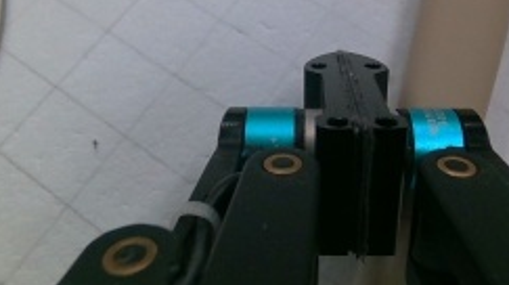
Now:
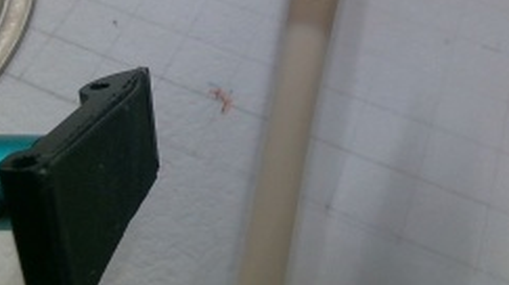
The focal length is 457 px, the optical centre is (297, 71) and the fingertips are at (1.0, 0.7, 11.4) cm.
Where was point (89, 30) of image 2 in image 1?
[53, 150]
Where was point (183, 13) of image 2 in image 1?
[203, 148]
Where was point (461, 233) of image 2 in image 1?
out of view
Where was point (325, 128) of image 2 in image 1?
out of view
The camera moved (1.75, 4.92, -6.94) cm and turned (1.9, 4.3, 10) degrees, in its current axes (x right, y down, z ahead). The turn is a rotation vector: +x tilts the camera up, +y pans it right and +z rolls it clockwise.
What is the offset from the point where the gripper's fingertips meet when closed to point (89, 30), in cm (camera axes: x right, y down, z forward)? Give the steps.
Match in image 1: (53, 150)
Lens distortion: small
Corrected for the turn = (53, 150) rotated by (-1.9, -4.3, -10) degrees = (25, 216)
Shift in y = 216 − 30 = 186 px
Pixels from centre = 216 − 71 = 145 px
Depth = (focal length × move down − pixels from centre × move ahead) ÷ shift = (457 × 4.92 − 145 × (-6.94)) ÷ 186 = (2248.44 − (-1006.3)) ÷ 186 = 3254.74 ÷ 186 = 17.5 cm
Right of the camera = (x − centre x) × depth ÷ focal length = (89 − 297) × 17.5 ÷ 457 = -8.0 cm
Down from the camera = (y − centre y) × depth ÷ focal length = (30 − 71) × 17.5 ÷ 457 = -1.6 cm
Offset = (right, down, depth) − fingertips = (-8.0, -1.6, 17.5) − (1.0, 0.7, 11.4) = (-9.0, -2.3, 6.1) cm
Would the fingertips close on that exact spot? no
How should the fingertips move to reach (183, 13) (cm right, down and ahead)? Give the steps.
Match in image 1: (203, 148)
Lens distortion: small
Corrected for the turn = (203, 148) rotated by (-1.9, -4.3, -10) degrees = (183, 184)
Shift in y = 184 − 13 = 171 px
Pixels from centre = 184 − 71 = 113 px
Depth = (focal length × move down − pixels from centre × move ahead) ÷ shift = (457 × 4.92 − 113 × (-6.94)) ÷ 171 = (2248.44 − (-784.22)) ÷ 171 = 3032.66 ÷ 171 = 17.7 cm
Right of the camera = (x − centre x) × depth ÷ focal length = (183 − 297) × 17.7 ÷ 457 = -4.4 cm
Down from the camera = (y − centre y) × depth ÷ focal length = (13 − 71) × 17.7 ÷ 457 = -2.2 cm
Offset = (right, down, depth) − fingertips = (-4.4, -2.2, 17.7) − (1.0, 0.7, 11.4) = (-5.4, -2.9, 6.3) cm
Would the fingertips close on that exact spot? no
